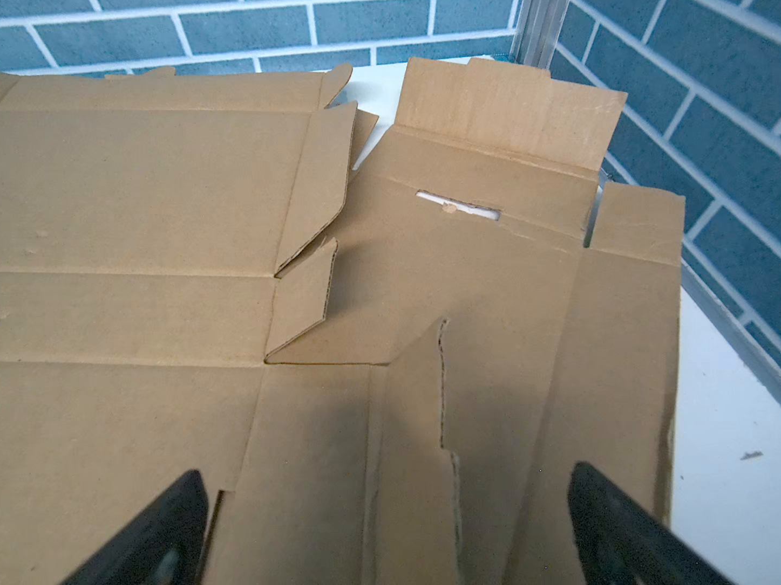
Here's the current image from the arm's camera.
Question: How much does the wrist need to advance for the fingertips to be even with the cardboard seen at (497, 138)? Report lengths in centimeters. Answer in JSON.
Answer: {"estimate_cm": 23.0}

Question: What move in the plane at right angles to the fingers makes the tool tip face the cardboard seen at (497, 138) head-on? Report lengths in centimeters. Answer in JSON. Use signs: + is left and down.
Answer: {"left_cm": -9.2, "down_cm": -4.9}

